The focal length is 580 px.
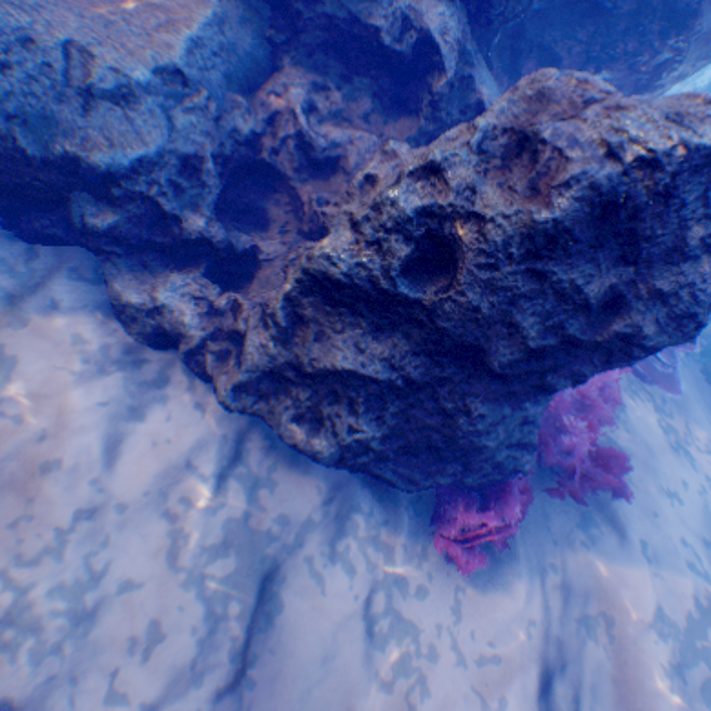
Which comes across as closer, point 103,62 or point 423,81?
point 103,62

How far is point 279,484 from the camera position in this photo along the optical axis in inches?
199

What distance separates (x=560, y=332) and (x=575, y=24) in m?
4.49

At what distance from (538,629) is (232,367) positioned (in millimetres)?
3546

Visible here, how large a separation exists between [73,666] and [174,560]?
749 mm

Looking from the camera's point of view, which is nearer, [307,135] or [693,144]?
[693,144]

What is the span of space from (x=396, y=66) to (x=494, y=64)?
171cm

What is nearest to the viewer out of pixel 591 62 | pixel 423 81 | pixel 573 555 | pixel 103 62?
pixel 103 62

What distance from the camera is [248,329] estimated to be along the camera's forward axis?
14.9ft

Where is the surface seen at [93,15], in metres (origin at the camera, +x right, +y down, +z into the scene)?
(-2.07, -2.74, 4.67)

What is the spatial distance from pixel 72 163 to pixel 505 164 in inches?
126

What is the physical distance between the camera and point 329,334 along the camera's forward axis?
4.14 m

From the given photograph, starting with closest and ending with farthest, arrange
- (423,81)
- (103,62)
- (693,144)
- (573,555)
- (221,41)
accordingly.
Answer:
(693,144), (103,62), (221,41), (423,81), (573,555)

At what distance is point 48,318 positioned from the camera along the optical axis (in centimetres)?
514

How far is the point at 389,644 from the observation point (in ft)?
16.2

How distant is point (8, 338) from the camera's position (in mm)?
5014

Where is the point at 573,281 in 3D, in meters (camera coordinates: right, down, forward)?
(1.38, -0.47, 3.50)

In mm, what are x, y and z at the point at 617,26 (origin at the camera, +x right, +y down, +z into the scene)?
(3003, -3782, 5891)

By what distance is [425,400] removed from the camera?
433cm

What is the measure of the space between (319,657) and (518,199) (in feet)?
11.8

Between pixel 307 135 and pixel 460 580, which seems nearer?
pixel 307 135

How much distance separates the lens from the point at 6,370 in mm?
4880

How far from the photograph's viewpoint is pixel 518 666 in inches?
206
